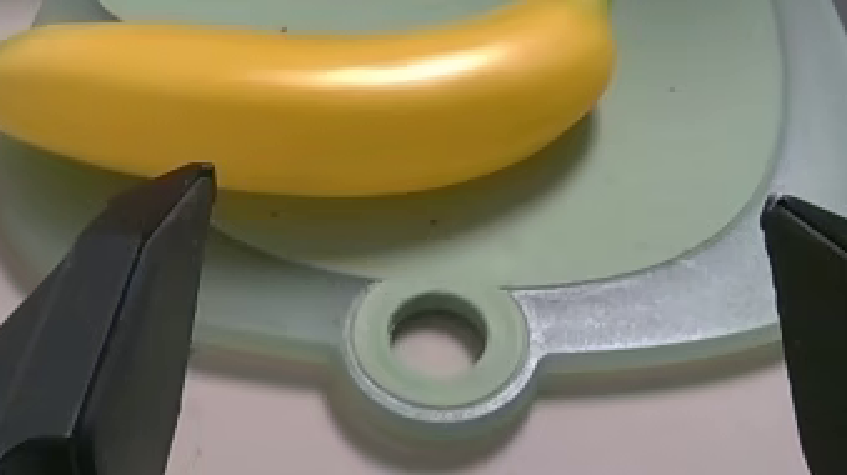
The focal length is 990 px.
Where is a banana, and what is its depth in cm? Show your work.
Pixel: (311, 116)
Opposite edges: (9, 134), (612, 65)
Size in pixels = √((612 - 9)² + (134 - 65)²) = 607 px
Physical size ≈ 12.9 cm
Distance = focal length × physical size / size in pixels = 990 × 12.9 / 607 = 21.0 cm
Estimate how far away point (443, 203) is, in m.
0.210
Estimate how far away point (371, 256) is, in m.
0.201
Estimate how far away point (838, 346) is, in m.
0.105
